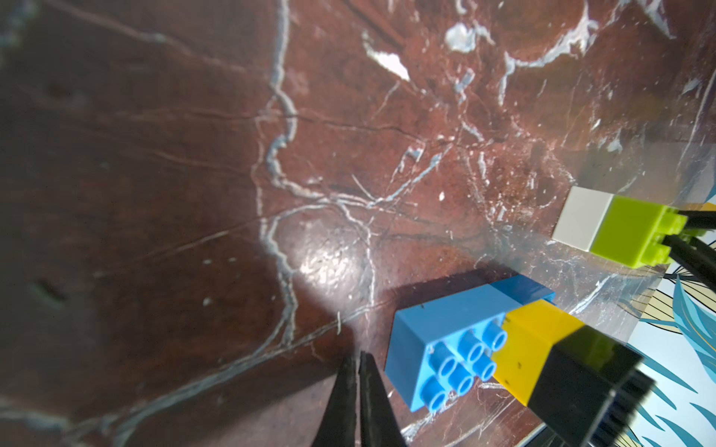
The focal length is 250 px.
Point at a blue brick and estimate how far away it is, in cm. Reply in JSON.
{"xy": [446, 337], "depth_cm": 9.3}
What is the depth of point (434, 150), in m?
0.087
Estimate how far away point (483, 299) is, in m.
0.119
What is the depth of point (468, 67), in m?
0.083
